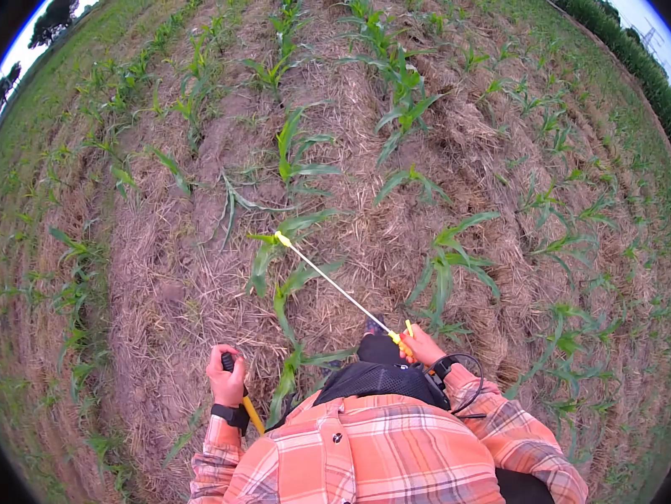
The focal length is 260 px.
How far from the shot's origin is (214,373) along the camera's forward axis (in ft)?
1.218

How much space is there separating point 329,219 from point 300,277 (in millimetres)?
416

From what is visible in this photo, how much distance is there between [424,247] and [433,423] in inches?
46.26

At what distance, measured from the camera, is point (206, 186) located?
1.280m

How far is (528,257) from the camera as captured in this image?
1.331m

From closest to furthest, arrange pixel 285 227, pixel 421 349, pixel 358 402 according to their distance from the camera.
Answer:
1. pixel 358 402
2. pixel 421 349
3. pixel 285 227

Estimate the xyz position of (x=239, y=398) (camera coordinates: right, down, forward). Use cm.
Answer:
(-17.2, 25.6, 38.0)

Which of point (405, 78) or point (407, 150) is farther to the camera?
point (407, 150)

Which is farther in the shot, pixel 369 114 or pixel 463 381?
pixel 369 114

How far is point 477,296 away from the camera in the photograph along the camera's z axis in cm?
119.2

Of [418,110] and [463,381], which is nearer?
[463,381]

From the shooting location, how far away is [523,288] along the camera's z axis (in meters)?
1.212

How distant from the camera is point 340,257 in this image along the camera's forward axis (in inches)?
50.94

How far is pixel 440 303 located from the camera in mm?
830

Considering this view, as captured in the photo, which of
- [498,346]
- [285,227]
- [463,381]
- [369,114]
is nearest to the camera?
[463,381]

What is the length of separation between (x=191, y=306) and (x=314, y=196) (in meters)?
0.825

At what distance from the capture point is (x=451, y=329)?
3.551 feet

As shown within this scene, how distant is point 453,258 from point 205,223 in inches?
48.23

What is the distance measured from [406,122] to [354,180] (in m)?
0.448

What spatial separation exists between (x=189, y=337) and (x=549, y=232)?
2.353 m

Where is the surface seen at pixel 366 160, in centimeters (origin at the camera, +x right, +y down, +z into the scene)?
(17.5, -53.3, 143.5)

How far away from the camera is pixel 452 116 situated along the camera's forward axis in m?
1.377

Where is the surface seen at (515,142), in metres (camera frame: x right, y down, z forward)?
(1.387, -0.861, 1.508)
